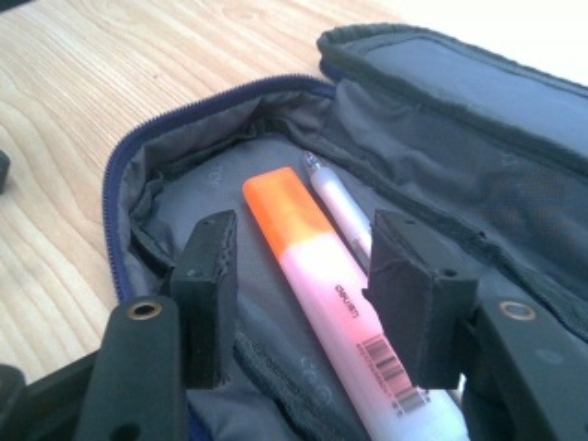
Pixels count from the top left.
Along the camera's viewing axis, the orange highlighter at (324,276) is 0.138 m out.
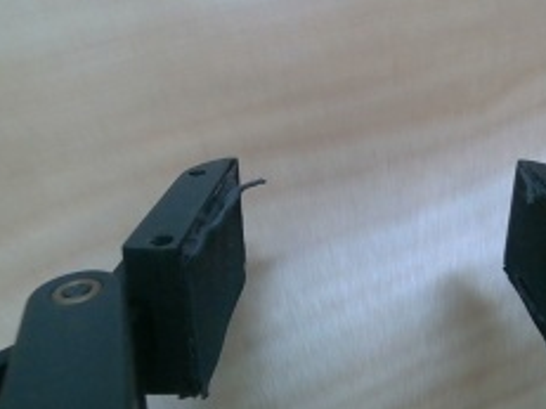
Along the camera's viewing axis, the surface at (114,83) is 0.155 m out.
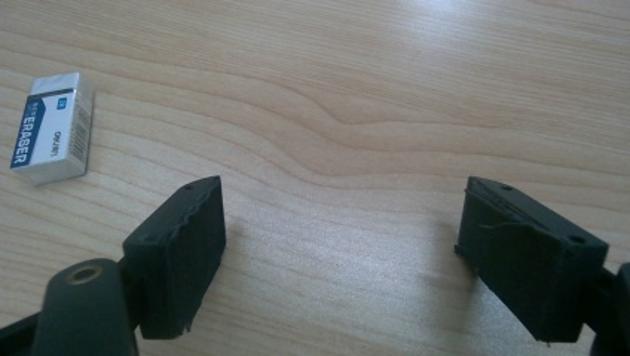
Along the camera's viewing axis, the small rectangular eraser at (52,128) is 0.112 m out.
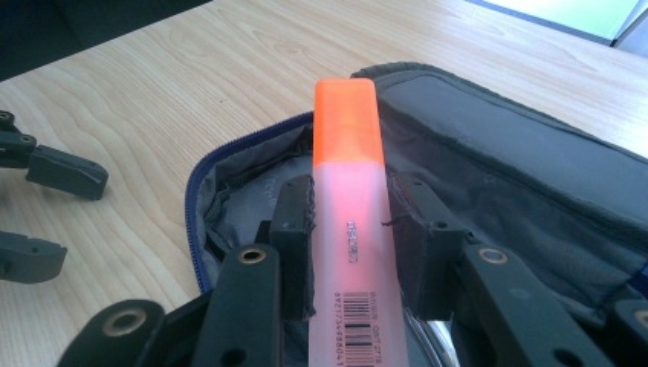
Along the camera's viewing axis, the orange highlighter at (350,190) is 0.098 m out.
